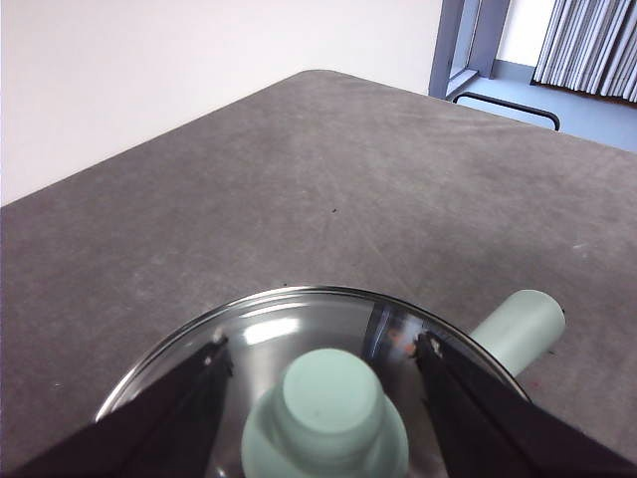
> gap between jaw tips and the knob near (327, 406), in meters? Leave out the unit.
0.02
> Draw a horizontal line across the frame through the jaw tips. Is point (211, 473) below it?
yes
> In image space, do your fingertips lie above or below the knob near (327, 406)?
above
